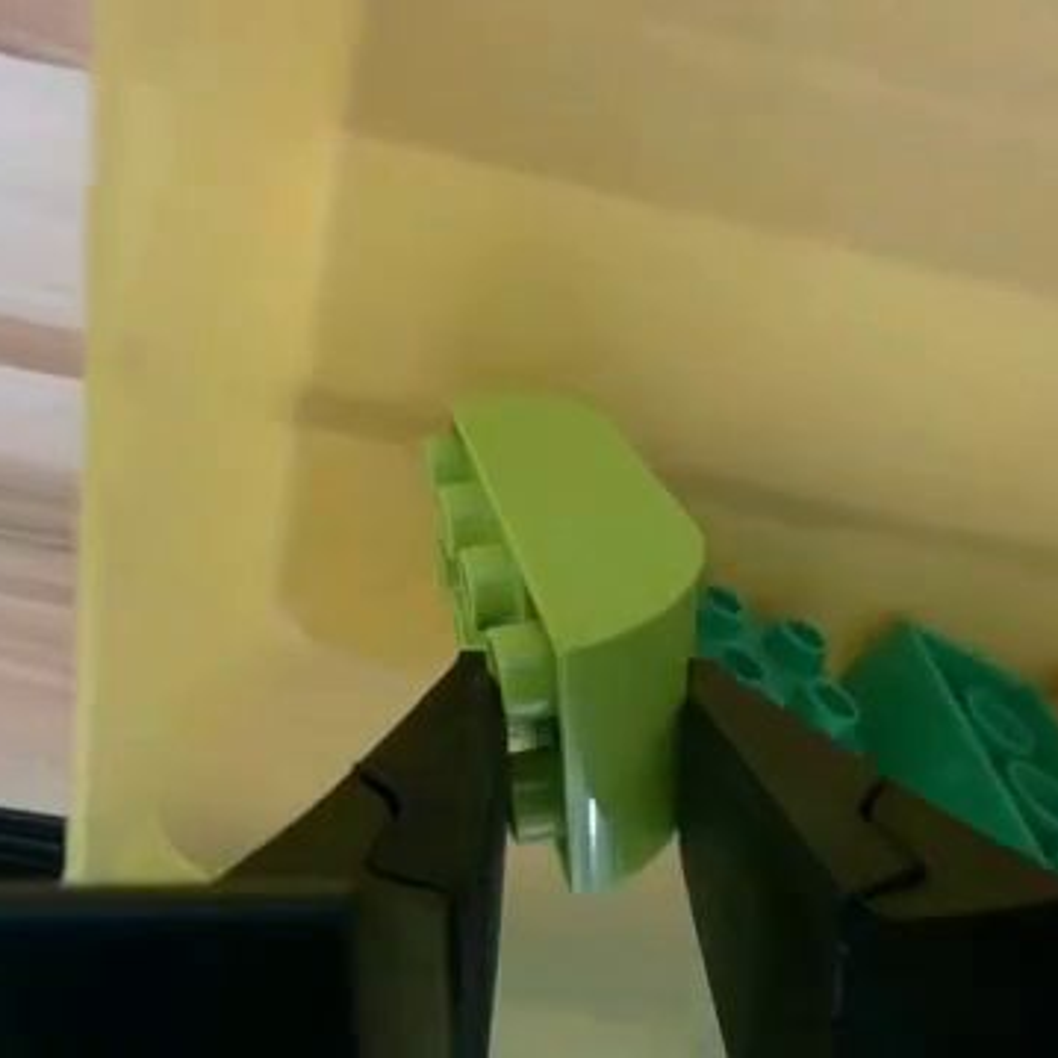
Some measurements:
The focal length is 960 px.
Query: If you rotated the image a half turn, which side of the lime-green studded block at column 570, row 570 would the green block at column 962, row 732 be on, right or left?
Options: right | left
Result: left
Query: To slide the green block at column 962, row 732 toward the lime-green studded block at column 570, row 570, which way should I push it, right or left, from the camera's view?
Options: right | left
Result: left
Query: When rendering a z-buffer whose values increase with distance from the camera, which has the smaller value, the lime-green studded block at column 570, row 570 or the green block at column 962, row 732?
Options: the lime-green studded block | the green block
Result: the lime-green studded block
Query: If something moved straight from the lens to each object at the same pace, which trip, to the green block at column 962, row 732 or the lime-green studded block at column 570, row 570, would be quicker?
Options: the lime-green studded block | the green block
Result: the lime-green studded block
